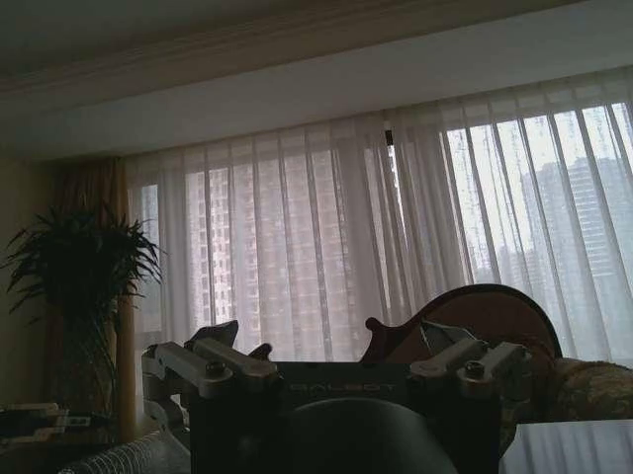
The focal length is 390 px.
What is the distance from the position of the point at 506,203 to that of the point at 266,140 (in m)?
1.638

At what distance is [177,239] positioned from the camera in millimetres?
2738

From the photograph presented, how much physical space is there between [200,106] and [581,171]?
7.512 ft

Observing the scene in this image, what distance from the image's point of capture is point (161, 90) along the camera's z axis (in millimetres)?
1956

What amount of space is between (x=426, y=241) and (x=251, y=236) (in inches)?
45.11

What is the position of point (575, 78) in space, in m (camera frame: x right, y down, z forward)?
(1.668, -1.028, 2.440)

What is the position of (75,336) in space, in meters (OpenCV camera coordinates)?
(-1.209, 0.494, 1.957)

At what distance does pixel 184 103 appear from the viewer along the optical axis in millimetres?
2119

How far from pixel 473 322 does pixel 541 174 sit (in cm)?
125.6

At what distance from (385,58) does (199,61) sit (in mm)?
925

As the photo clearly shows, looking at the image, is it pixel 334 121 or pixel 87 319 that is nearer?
pixel 87 319

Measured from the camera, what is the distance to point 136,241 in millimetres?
2120

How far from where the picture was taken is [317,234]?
2.545 meters

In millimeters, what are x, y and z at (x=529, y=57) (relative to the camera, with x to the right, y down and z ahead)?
(1150, -967, 2035)

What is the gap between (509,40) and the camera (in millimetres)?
1860

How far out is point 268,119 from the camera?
245.0 centimetres

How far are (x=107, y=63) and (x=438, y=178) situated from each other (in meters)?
2.020

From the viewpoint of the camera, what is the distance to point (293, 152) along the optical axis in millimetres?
2684

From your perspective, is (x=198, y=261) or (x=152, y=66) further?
(x=198, y=261)

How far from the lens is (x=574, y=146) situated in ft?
7.763

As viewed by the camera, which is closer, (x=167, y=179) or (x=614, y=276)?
(x=614, y=276)
